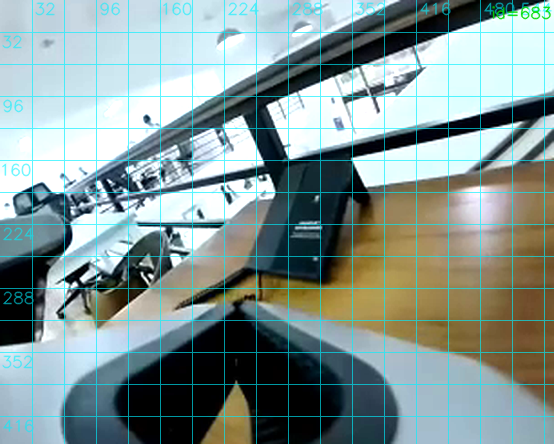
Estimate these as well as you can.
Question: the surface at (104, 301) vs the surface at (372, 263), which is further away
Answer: the surface at (104, 301)

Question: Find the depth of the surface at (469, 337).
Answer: 255 millimeters

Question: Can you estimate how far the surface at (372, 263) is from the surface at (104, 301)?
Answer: 1113 millimeters

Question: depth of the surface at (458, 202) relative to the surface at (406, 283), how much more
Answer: 94 millimeters

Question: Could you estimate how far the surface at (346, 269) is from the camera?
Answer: 438 millimeters

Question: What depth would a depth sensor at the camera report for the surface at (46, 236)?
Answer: 135 millimeters

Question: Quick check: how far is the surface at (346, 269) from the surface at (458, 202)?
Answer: 241 millimeters

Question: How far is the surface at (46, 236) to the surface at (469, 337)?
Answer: 377 millimeters

